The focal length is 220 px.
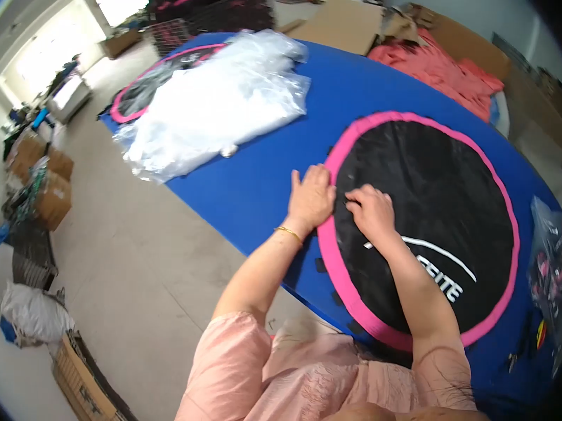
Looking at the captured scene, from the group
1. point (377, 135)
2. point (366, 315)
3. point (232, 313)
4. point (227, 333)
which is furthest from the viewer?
point (377, 135)

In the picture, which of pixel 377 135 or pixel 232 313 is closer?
pixel 232 313

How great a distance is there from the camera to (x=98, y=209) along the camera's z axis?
4.489ft

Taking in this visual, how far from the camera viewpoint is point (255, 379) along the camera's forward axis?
0.215 m

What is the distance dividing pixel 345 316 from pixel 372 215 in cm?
21.5

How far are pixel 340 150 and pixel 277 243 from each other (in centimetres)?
31.9

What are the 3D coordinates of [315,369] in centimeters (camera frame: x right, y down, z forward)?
(5.1, 22.0, 23.8)

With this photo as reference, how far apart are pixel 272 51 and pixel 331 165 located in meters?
0.567

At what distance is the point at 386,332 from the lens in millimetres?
378

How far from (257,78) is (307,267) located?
629 millimetres

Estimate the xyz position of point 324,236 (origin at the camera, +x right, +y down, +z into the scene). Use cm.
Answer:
(9.8, 5.7, 47.7)

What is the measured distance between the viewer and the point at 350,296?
410mm

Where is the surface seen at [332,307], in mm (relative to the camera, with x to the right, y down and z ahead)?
(110, 204, 417)

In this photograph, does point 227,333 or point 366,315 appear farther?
point 366,315

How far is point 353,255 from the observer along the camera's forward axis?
454 mm

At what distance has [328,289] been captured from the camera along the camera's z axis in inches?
16.80

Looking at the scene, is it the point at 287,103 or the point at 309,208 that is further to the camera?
the point at 287,103

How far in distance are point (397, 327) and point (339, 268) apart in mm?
208

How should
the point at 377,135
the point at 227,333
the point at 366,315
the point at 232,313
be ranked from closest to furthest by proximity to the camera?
the point at 227,333
the point at 232,313
the point at 366,315
the point at 377,135

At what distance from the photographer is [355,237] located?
0.474 metres

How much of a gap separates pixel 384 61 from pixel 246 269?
1.629 meters

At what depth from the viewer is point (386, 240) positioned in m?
0.385

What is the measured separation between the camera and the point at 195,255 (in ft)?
3.464
